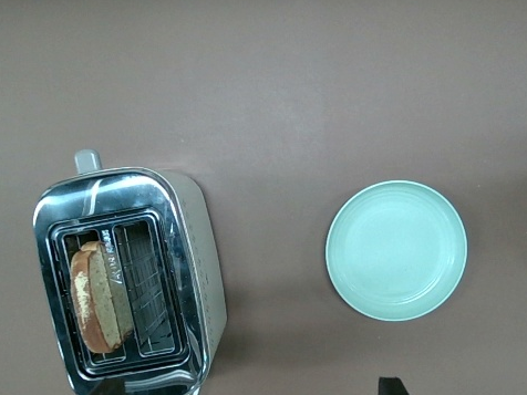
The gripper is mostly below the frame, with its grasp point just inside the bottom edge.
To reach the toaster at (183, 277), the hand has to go left.
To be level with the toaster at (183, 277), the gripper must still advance 0.27 m.
